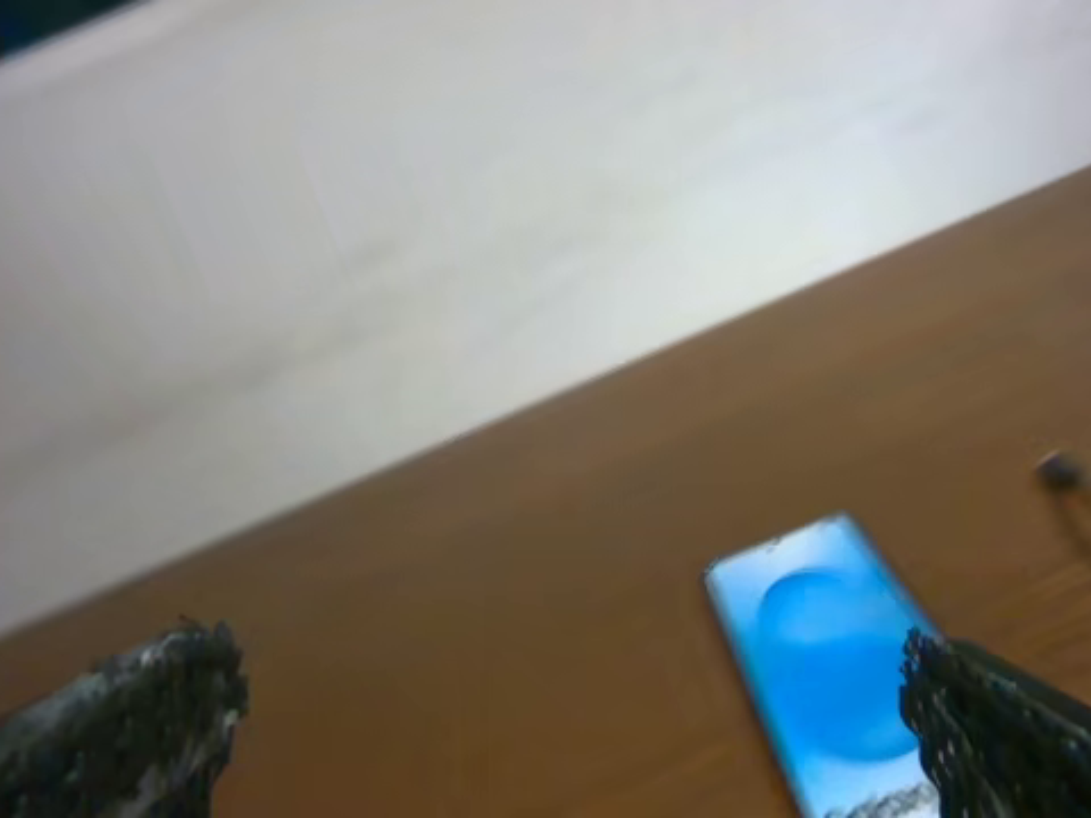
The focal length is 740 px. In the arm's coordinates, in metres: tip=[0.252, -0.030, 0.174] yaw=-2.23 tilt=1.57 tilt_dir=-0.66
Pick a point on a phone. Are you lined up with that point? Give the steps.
Phone: at (821, 614)
Where the gripper would land if lowered vertically: below the picture
Error right in the picture ≈ 0.040 m
Error up in the picture ≈ 0.182 m
Picture right, in the arm's axes = (cos(yaw), sin(yaw)) = (cos(-2.23), sin(-2.23)) = (-0.612, -0.790)
Picture up, in the arm's axes = (-sin(yaw), cos(yaw)) = (0.790, -0.612)
Move = error right × picture right + error up × picture up = 0.040 × (-0.612, -0.790) + 0.182 × (0.790, -0.612) = (0.119, -0.143) m
New position = tip + move = (0.252, -0.030) + (0.119, -0.143) = (0.371, -0.173) m
Distance to move = √(0.119² + (-0.143)²) = 0.186 m
Lined up (within 0.02 m)? 0.186 ≥ 0.02, so no
